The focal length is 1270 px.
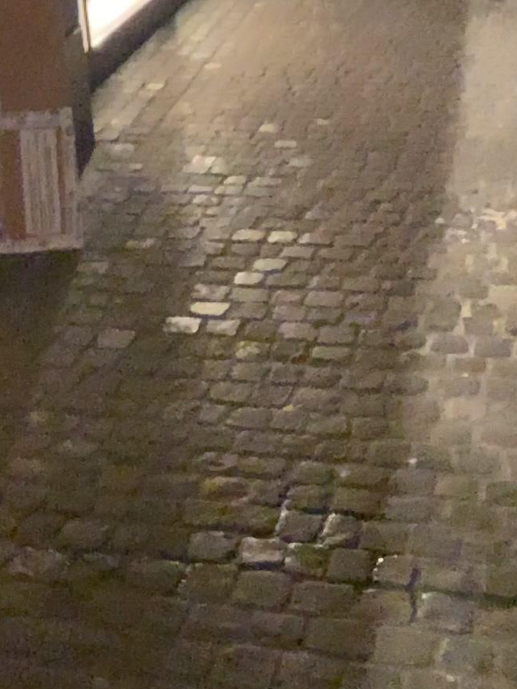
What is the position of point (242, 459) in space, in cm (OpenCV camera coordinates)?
(-3, 24, 260)

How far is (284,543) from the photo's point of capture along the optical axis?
7.64 feet

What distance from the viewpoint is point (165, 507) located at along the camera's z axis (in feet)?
8.03

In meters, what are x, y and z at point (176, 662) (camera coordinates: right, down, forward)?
(-0.13, 0.51, 2.04)

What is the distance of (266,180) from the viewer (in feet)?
13.6

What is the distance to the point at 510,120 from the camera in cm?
468

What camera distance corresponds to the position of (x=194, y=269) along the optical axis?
3506 millimetres

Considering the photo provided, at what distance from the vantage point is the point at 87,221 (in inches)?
152

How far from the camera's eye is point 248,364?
298 cm

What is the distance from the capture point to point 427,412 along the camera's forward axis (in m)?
2.75

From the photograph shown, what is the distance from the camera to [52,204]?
12.1 feet
